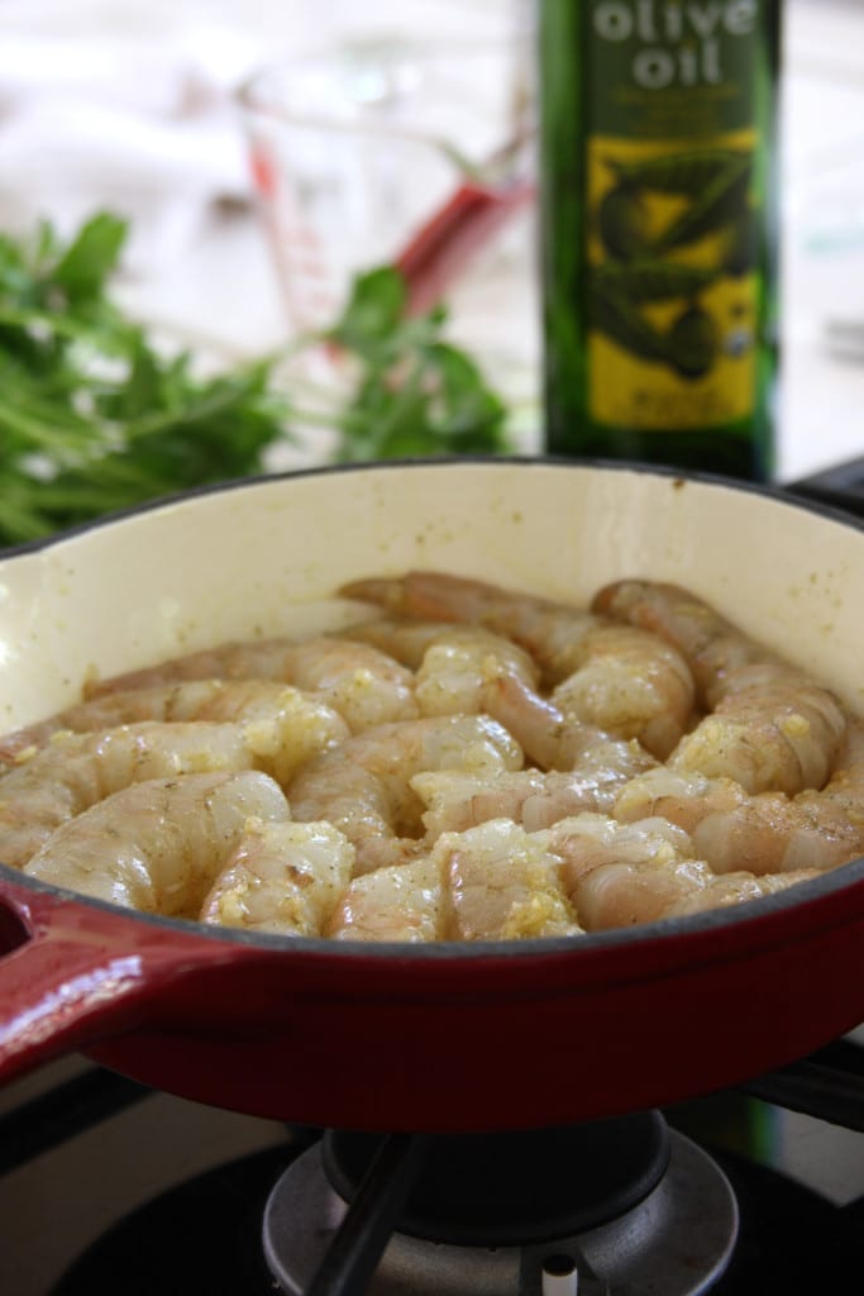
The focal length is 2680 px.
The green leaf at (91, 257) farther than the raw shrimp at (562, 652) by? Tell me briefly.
27.8 cm, approximately.
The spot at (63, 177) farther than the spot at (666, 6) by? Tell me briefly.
47.7 cm, approximately.
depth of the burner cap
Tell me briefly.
The burner cap sits about 62.0 cm away.
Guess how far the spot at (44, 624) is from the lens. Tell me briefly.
The spot at (44, 624) sits about 71.1 cm away.
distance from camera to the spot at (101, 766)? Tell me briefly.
That's 66.5 cm.
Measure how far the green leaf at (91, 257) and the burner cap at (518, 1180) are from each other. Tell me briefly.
Straight line: 48.8 cm.
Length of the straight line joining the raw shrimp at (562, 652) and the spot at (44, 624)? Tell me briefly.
Somewhere around 13.8 cm.
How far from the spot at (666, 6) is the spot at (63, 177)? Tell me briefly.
The distance is about 54.1 cm.
